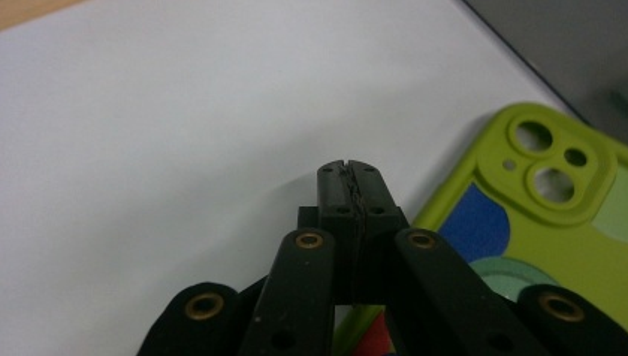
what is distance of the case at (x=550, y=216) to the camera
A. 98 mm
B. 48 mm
A
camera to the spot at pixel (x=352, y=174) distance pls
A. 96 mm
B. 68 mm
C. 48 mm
A
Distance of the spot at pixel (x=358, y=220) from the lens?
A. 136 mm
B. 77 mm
B
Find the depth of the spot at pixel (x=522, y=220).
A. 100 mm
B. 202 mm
A
